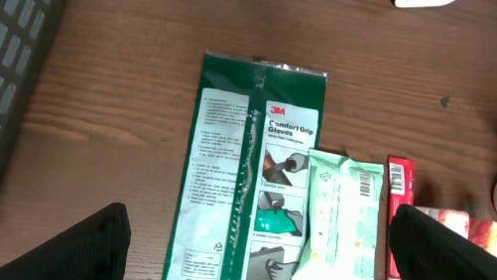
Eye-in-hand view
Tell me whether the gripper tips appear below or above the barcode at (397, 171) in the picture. In the picture, the gripper tips are below the barcode at (397, 171).
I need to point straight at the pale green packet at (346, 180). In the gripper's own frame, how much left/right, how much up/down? It's 0.091 metres right and 0.139 metres down.
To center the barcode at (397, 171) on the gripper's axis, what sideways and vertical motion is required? Move 0.154 metres right and 0.146 metres down.
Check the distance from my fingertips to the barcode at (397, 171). It measures 0.303 metres.
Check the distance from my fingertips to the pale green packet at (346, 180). It measures 0.254 metres.
